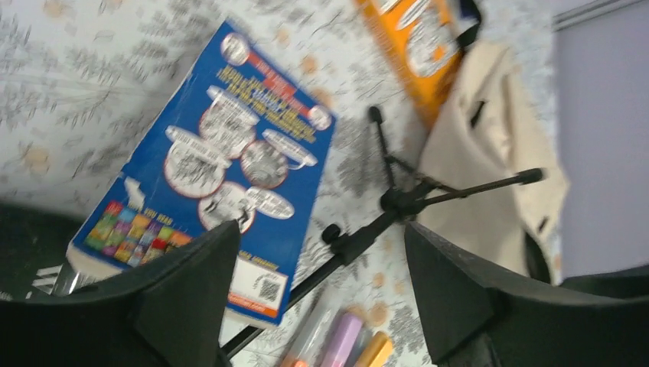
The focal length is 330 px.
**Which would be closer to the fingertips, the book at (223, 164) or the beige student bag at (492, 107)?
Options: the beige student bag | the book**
the book

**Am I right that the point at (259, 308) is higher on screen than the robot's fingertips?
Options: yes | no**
no

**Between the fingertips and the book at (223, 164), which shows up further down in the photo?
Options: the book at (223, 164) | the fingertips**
the fingertips

